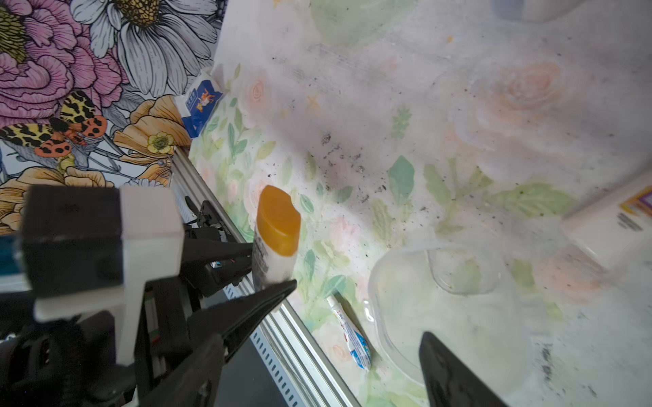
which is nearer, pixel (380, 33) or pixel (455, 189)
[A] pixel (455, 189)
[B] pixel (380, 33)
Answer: A
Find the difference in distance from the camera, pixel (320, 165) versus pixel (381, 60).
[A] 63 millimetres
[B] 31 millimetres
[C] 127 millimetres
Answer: A
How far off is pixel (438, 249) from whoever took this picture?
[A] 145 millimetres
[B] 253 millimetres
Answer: B
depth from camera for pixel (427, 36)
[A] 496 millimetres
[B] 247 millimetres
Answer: B
